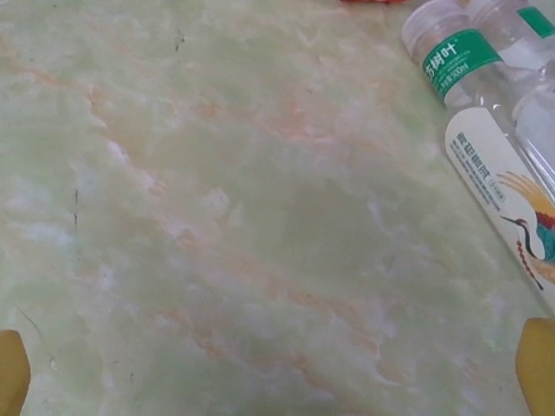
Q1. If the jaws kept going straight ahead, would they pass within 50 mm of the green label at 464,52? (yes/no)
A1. No.

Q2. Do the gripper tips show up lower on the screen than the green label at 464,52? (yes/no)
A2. Yes.

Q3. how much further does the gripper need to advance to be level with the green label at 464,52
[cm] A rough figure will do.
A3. 22 cm.

